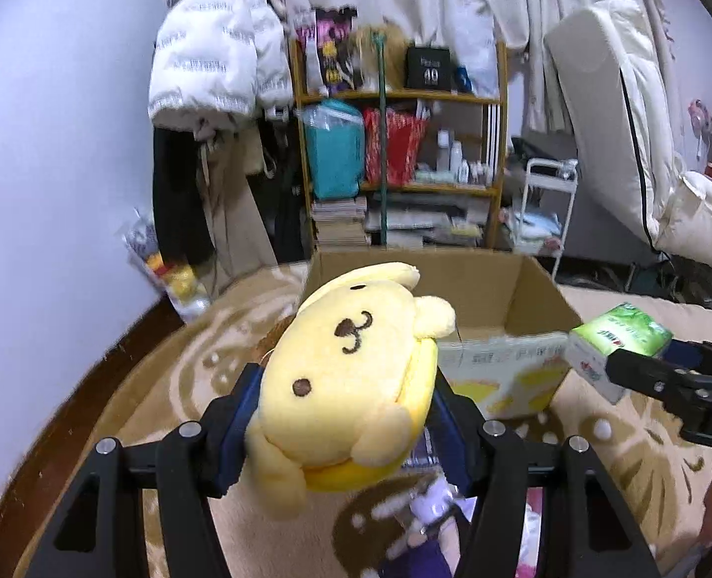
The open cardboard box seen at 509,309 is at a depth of 0.35 meters.
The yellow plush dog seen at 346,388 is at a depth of 0.09 meters.
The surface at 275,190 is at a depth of 1.09 meters.
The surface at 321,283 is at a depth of 0.34 meters.
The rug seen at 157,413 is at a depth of 0.28 meters.
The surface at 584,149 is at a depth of 0.80 meters.
